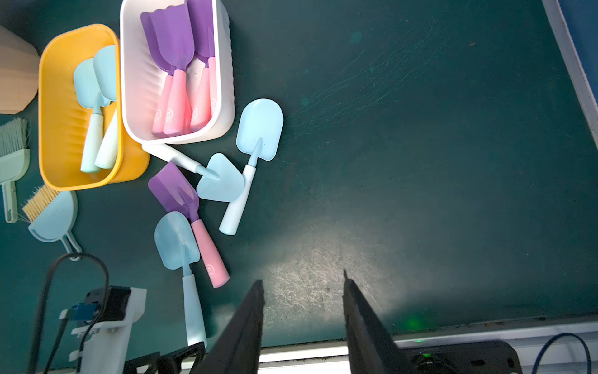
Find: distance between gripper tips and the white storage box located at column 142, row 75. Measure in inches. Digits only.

16.4

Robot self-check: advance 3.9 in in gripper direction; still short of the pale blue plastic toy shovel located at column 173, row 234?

yep

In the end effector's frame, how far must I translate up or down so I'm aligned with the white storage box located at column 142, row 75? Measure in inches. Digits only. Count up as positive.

2.9

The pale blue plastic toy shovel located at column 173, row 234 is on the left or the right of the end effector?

left

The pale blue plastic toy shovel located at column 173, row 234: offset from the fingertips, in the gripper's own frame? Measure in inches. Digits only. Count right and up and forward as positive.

-8.4, -5.8, 8.3

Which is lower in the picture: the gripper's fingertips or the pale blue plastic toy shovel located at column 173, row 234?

the gripper's fingertips

